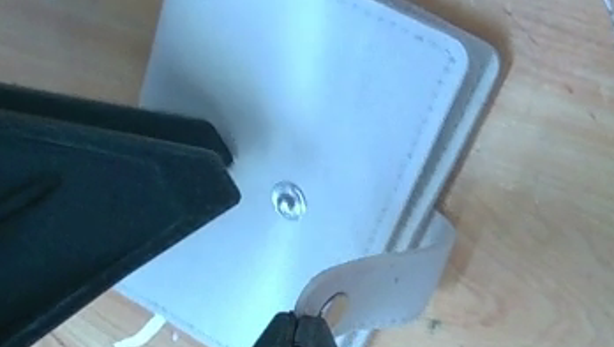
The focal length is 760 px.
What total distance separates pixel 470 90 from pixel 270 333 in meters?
0.071

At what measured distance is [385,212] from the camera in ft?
0.570

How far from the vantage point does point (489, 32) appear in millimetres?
163

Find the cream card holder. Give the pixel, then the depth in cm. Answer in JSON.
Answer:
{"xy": [332, 117], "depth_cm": 17.4}

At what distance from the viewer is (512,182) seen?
169 millimetres

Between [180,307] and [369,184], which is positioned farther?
[180,307]

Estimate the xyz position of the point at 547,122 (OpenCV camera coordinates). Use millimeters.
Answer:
(52, -11, 162)

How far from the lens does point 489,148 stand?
0.170 meters

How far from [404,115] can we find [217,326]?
0.083 metres

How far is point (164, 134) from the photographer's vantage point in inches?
6.88

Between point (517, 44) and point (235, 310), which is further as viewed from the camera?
point (235, 310)

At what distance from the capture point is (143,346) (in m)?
0.240

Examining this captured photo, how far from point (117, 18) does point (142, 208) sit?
0.224 feet

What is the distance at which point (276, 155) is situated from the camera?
184 mm

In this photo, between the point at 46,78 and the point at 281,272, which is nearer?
the point at 281,272

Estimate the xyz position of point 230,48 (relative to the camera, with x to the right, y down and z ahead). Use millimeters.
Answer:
(-18, -29, 182)

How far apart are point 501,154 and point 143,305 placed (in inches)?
4.43

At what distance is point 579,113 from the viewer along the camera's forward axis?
0.159 meters
